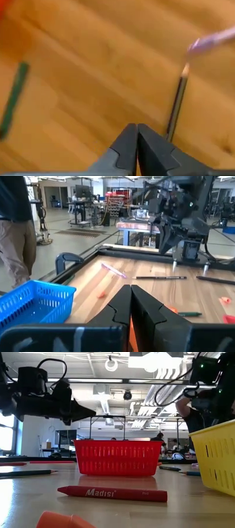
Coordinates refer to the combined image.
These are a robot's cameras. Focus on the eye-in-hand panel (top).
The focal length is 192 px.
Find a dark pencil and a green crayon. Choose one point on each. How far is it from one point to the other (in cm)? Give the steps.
Dark pencil: pixel (175, 107), depth ~ 19.1 cm
Green crayon: pixel (13, 98), depth ~ 20.9 cm
Offset across the image ~ 17.3 cm
Depth offset = 20.9 - 19.1 = 1.8 cm
Total distance = sqrt(offset across the image**2 + depth offset**2) = sqrt(17.3**2 + 1.8**2) = 17.4 cm
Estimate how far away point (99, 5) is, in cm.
20.8
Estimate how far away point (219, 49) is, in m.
0.191
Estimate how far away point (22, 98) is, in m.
0.208
